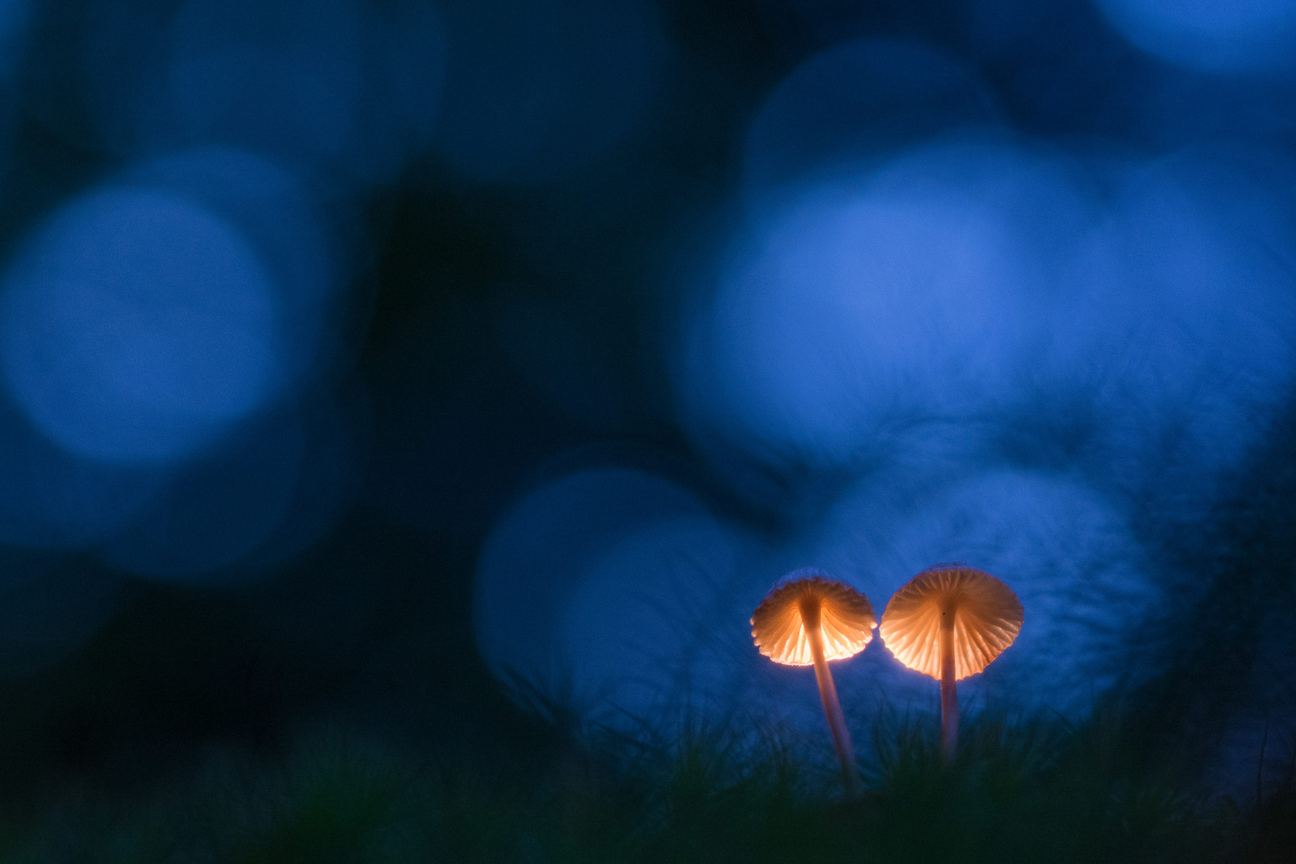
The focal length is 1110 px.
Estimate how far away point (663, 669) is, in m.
0.13
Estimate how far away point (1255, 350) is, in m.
0.12
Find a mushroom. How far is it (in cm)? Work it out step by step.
Pixel: (817, 640)
Edge pixels: (796, 570), (853, 793)
Apparent span = √((853 - 796)² + (793 - 570)²) = 230 px
Actual span ≈ 2.4 cm
Depth = focal length · actual span / apparent span = 1110 · 2.4 / 230 = 11.6 cm
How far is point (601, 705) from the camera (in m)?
0.13
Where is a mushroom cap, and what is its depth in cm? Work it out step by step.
Pixel: (968, 612)
Edge pixels: (879, 630), (1021, 609)
Apparent span = √((1021 - 879)² + (630 - 609)²) = 144 px
Actual span ≈ 1.5 cm
Depth = focal length · actual span / apparent span = 1110 · 1.5 / 144 = 11.6 cm
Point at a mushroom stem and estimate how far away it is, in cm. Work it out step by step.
Pixel: (829, 696)
Edge pixels: (806, 598), (853, 794)
Apparent span = √((853 - 806)² + (794 - 598)²) = 202 px
Actual span ≈ 2.1 cm
Depth = focal length · actual span / apparent span = 1110 · 2.1 / 202 = 11.5 cm
